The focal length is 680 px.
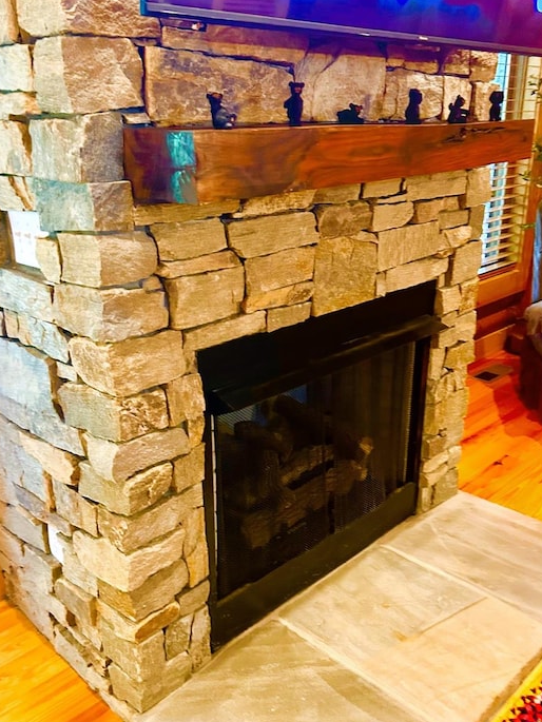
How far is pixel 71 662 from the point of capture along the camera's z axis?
191cm

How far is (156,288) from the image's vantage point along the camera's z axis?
4.80ft

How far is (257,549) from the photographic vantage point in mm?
1989

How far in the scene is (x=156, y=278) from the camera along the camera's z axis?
146 cm

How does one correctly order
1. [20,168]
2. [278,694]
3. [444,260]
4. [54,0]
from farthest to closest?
1. [444,260]
2. [278,694]
3. [20,168]
4. [54,0]

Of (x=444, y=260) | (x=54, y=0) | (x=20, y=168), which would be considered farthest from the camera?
(x=444, y=260)

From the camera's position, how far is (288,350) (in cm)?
182

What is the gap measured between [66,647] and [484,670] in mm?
1177

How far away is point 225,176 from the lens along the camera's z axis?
4.32 feet

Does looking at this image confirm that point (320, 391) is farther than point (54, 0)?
Yes

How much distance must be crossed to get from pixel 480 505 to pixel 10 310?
188cm

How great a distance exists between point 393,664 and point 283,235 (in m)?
1.21

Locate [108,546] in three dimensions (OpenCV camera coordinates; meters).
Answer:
(-0.39, 0.44, 1.59)

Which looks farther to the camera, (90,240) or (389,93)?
(389,93)

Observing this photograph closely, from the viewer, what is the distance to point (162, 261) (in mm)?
1451

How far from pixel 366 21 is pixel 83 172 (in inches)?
30.7

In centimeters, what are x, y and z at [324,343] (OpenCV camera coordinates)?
(15, -5, 192)

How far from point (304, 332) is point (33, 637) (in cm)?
123

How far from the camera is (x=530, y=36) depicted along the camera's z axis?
6.70ft

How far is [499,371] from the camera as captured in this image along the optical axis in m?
3.99

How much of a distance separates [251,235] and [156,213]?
27 centimetres

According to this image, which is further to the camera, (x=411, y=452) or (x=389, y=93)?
(x=411, y=452)

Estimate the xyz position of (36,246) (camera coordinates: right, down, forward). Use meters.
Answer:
(-0.52, -0.25, 1.51)
